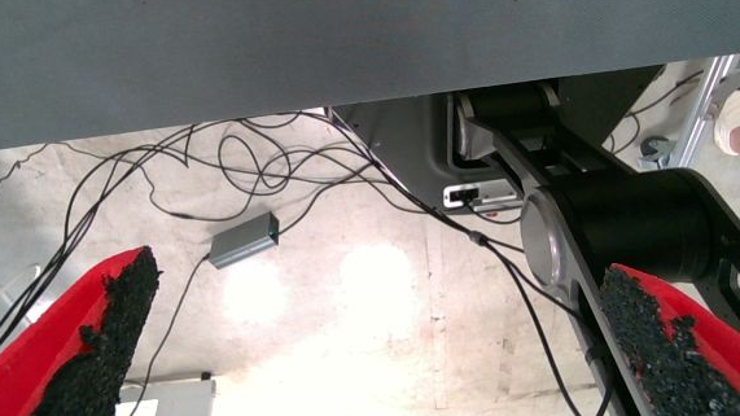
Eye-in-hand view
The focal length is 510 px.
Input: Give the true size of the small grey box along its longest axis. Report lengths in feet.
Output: Approximately 0.7 feet.
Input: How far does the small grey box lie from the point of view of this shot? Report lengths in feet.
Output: Its depth is about 4.5 feet.
